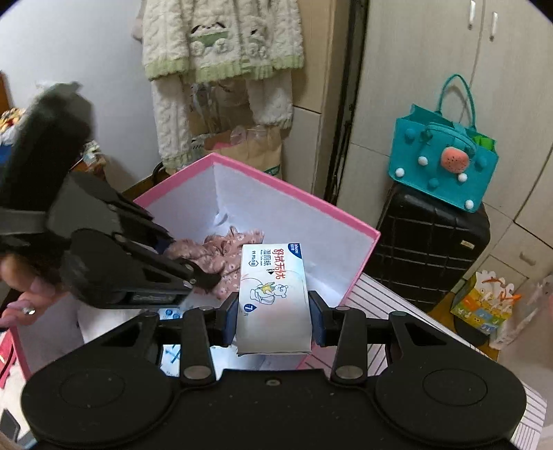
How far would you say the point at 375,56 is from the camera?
0.602m

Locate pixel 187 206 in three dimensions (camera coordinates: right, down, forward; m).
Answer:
(-0.099, -0.039, 0.290)

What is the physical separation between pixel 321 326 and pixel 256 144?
0.954 m

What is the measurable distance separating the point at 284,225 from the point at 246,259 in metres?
0.127

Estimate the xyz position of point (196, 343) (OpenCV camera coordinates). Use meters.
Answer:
(-0.023, 0.031, 0.070)

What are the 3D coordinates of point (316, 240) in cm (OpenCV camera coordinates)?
(4.5, 0.0, 26.1)

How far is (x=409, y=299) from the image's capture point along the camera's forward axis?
852 millimetres

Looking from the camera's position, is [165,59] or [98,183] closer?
[98,183]

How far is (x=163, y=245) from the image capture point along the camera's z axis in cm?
20.9

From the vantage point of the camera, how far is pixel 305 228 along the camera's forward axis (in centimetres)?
26.0

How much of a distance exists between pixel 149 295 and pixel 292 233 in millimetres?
177

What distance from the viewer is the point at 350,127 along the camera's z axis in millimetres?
834

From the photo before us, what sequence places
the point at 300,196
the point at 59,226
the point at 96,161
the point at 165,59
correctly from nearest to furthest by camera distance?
the point at 59,226 < the point at 300,196 < the point at 165,59 < the point at 96,161

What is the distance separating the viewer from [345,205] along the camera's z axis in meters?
1.057

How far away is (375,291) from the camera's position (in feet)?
0.958

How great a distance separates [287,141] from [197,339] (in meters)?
1.206

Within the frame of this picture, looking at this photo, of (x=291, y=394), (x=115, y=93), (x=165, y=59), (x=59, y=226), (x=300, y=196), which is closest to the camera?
(x=291, y=394)

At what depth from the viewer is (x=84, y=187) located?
0.151 m

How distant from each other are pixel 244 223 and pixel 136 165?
126.9cm

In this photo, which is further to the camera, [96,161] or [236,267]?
[96,161]

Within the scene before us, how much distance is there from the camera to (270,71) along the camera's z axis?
78.1 centimetres

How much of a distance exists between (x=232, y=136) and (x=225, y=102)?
11.53 inches
